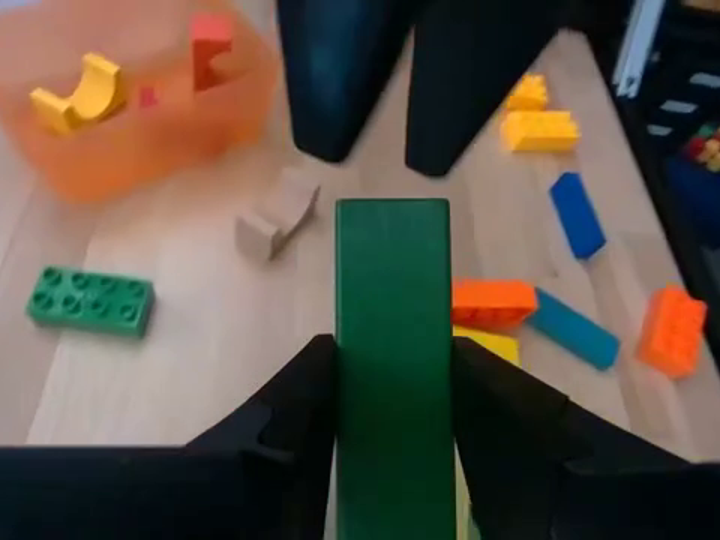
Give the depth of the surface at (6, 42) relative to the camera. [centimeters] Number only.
32.5
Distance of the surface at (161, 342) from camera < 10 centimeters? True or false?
False.
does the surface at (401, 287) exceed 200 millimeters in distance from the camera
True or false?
False.
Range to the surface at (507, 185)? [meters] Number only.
0.434
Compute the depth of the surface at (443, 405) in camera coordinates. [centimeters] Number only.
9.7
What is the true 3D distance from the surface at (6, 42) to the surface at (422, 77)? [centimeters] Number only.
35.2
